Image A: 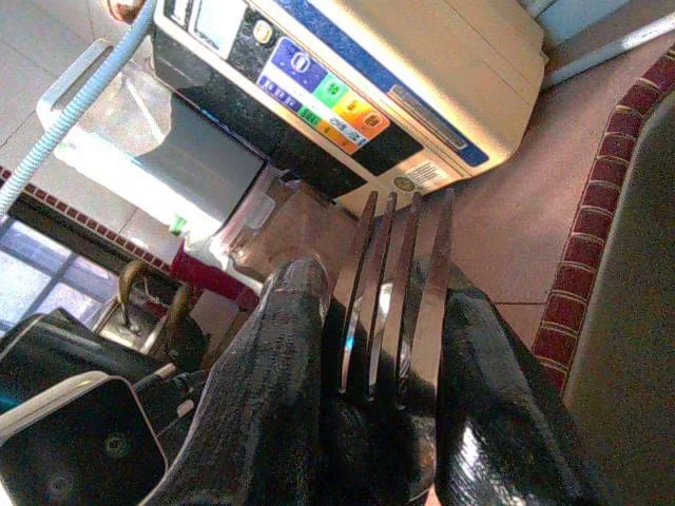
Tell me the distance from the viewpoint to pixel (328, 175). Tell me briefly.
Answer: 0.431 meters from the camera.
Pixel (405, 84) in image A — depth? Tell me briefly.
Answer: 0.282 meters from the camera.
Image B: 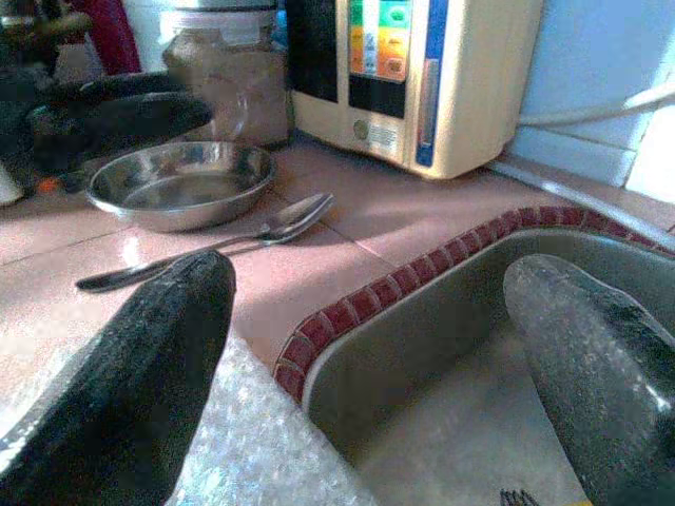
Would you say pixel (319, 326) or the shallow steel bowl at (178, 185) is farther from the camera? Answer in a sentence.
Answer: I'd go with the shallow steel bowl at (178, 185).
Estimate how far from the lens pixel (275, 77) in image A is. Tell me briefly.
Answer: 0.333 meters from the camera.
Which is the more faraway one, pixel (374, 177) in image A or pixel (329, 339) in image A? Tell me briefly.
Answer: Pixel (374, 177) in image A.
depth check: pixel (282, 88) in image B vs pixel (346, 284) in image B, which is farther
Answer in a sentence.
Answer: My answer is pixel (282, 88) in image B.
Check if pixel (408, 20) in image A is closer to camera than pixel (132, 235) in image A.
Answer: Yes
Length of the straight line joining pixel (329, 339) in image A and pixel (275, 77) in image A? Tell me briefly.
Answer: 0.306 meters
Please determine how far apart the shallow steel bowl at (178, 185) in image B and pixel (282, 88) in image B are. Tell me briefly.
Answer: Best guess: 0.157 meters.
